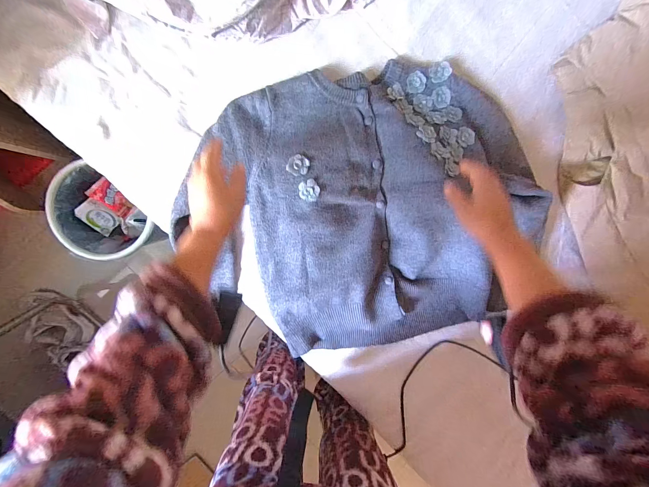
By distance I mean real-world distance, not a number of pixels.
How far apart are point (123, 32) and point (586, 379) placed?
82.9cm

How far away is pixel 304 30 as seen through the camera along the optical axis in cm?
54.8

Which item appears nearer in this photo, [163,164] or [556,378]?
[556,378]

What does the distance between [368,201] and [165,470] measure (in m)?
0.47

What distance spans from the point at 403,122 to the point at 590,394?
0.46 meters

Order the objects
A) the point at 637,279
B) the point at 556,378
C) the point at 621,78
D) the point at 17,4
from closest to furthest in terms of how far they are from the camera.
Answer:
the point at 556,378
the point at 17,4
the point at 621,78
the point at 637,279

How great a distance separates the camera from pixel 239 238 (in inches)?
22.34

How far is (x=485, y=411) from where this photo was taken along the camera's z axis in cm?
60.7

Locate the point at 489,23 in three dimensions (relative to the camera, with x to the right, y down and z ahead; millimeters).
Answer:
(341, -454, 570)

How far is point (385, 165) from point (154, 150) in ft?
1.50

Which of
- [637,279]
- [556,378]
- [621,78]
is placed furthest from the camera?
[637,279]

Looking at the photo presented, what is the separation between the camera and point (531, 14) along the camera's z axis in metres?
0.57

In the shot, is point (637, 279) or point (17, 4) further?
point (637, 279)

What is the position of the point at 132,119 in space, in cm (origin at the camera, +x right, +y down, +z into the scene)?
(-37.2, -24.0, 53.5)

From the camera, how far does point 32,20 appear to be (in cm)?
48.8

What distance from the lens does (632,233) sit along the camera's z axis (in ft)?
1.87

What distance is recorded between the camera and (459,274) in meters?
0.59

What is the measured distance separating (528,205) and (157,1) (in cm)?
70.9

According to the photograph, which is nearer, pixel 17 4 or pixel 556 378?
pixel 556 378

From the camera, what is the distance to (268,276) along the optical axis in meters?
0.55

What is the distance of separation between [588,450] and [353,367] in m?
0.45

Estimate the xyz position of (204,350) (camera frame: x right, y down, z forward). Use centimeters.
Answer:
(-12.8, 11.4, 29.3)

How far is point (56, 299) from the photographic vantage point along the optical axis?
106.8 centimetres
